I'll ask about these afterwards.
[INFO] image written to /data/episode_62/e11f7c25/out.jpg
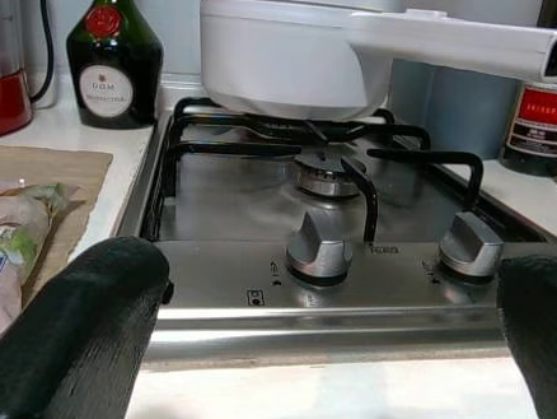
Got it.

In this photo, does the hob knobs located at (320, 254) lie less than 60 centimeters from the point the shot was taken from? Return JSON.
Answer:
{"result": true}
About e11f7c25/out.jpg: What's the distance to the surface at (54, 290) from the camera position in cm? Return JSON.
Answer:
{"result_cm": 7.3}
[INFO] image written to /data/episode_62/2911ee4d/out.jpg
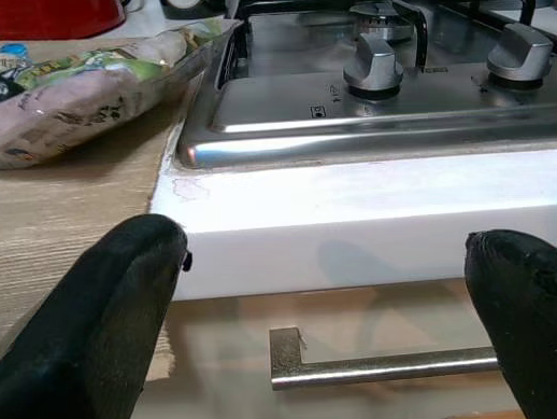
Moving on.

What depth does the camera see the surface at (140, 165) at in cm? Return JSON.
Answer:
{"result_cm": 20.1}
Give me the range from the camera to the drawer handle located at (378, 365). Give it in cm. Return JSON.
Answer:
{"result_cm": 20.9}
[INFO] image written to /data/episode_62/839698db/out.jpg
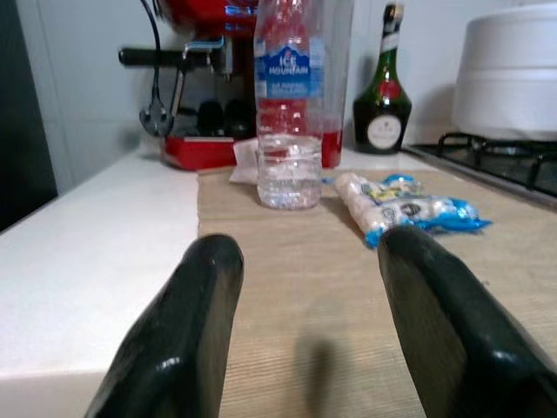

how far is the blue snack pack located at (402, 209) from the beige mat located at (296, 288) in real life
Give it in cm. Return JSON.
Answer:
{"result_cm": 13.2}
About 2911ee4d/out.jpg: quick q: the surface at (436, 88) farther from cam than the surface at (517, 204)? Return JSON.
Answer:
{"result": true}
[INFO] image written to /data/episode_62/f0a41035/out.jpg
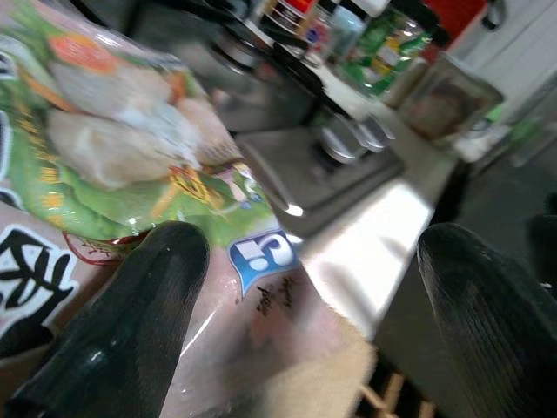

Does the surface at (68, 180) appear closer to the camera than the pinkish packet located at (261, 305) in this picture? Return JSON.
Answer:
{"result": true}
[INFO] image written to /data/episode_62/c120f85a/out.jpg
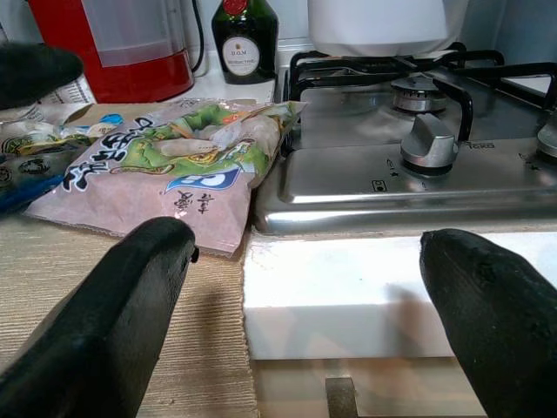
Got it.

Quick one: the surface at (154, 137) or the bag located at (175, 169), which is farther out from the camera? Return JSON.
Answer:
{"result": "surface at (154, 137)"}
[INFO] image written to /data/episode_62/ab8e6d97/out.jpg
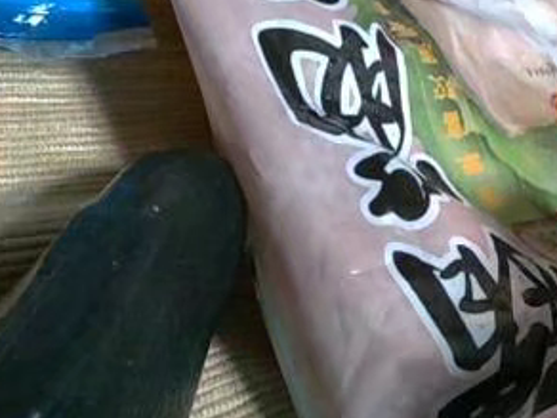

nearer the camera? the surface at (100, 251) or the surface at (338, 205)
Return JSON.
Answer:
{"result": "surface at (100, 251)"}
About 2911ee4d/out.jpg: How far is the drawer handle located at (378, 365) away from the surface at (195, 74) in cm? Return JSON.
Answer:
{"result_cm": 19.4}
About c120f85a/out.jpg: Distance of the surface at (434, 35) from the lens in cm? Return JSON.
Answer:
{"result_cm": 38.1}
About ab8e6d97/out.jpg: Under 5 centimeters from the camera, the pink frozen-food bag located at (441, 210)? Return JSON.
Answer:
{"result": false}
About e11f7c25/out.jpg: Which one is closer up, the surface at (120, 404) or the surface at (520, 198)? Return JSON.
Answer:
{"result": "surface at (120, 404)"}
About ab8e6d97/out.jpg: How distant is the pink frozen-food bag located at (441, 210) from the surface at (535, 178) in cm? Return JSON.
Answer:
{"result_cm": 3.2}
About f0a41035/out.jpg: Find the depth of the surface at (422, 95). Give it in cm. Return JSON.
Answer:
{"result_cm": 59.5}
